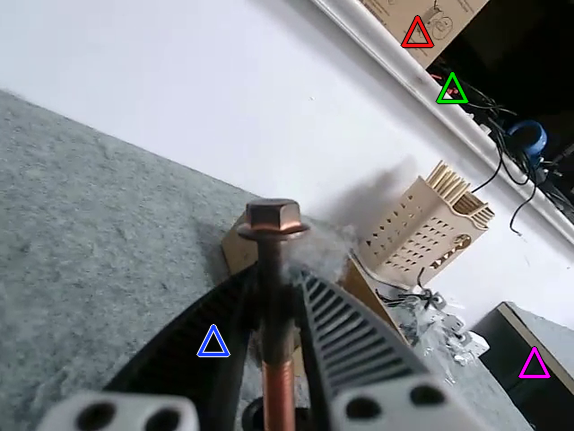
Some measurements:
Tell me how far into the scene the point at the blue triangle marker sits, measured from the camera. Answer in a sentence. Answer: The estimated depth of the point at the blue triangle marker from the camera is 9.9 centimetres.
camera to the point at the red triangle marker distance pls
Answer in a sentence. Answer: The z-distance from the camera to the point at the red triangle marker is 52.5 centimetres.
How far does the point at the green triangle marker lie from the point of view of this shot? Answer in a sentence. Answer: The distance from the camera to the point at the green triangle marker comes out to 65.6 centimetres.
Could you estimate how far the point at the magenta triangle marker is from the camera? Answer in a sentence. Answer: The distance from the camera to the point at the magenta triangle marker comes out to 98.0 centimetres.
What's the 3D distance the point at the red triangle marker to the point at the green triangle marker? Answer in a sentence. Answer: The real-world distance between the point at the red triangle marker and the point at the green triangle marker is approximately 16.7 centimetres.
